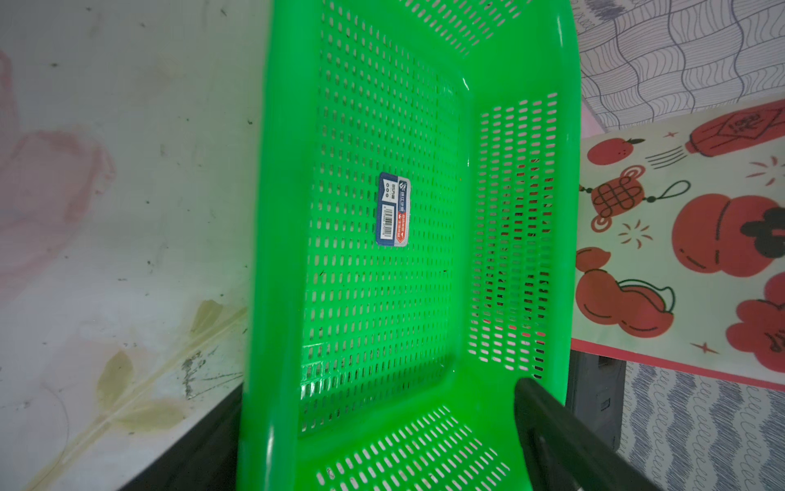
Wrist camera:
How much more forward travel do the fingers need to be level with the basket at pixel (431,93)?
20.9 cm forward.
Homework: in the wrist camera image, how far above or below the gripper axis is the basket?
Shift 8.6 cm up to line up.
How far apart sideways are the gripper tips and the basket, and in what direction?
That's 3.9 cm to the right.
